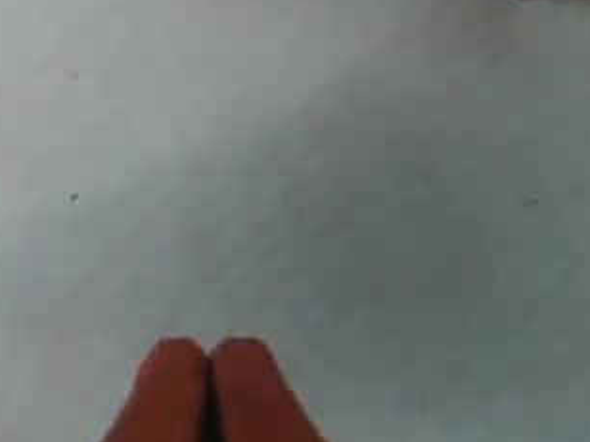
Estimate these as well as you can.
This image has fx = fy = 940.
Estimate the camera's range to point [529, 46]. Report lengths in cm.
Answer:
23.2 cm
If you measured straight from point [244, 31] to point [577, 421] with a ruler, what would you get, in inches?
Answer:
4.4 in
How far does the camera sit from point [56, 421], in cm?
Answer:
17.8 cm
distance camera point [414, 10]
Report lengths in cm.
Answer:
22.2 cm
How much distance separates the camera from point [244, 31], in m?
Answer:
0.206 m
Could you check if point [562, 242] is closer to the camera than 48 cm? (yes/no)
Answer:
yes
